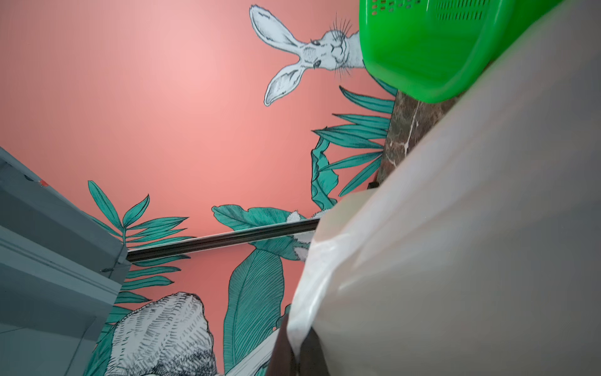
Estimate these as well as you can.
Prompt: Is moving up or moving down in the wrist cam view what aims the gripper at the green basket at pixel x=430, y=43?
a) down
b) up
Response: b)

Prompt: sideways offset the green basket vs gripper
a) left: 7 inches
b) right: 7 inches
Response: b)

